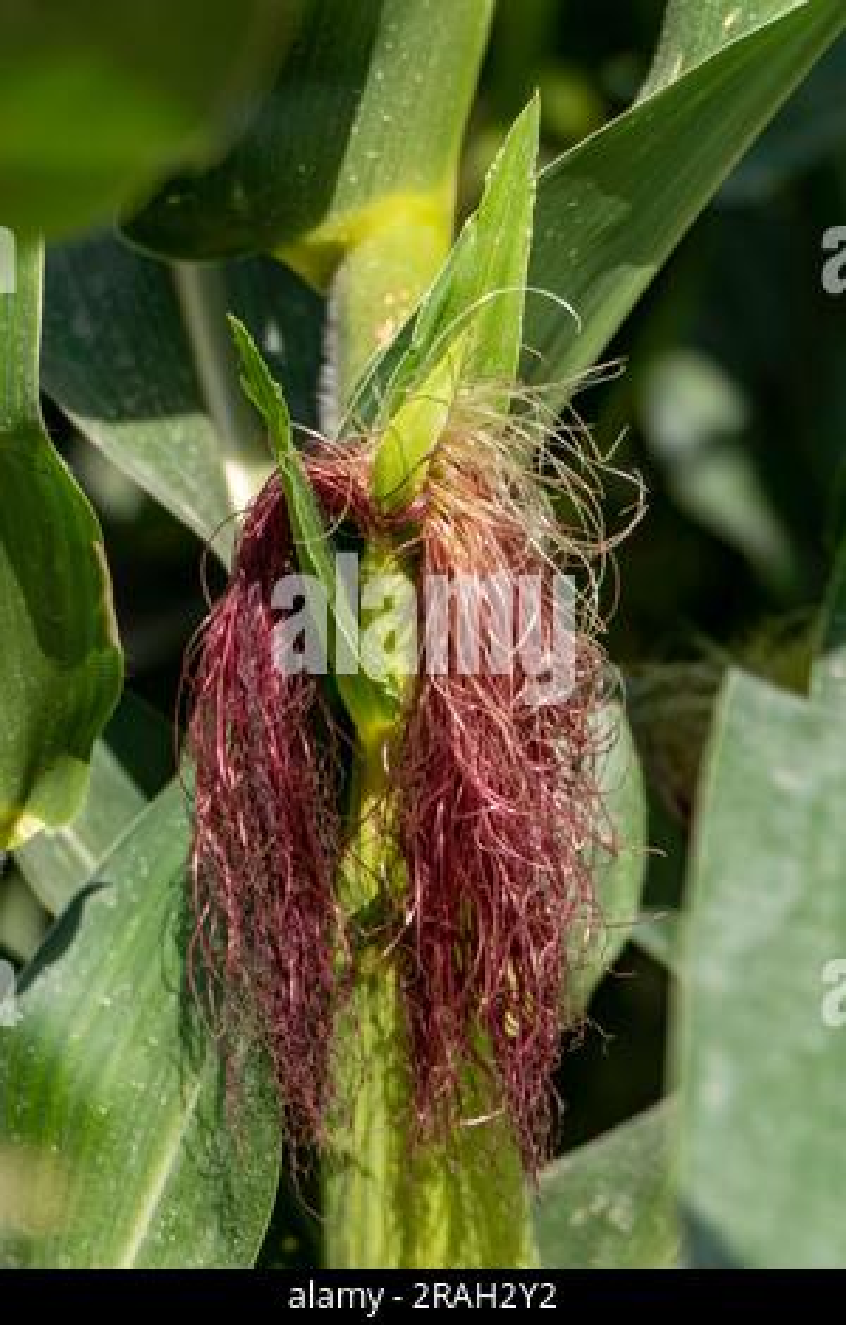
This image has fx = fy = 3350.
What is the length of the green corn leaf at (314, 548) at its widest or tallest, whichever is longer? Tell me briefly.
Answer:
Measured end to end, the green corn leaf at (314, 548) is approximately 95mm.
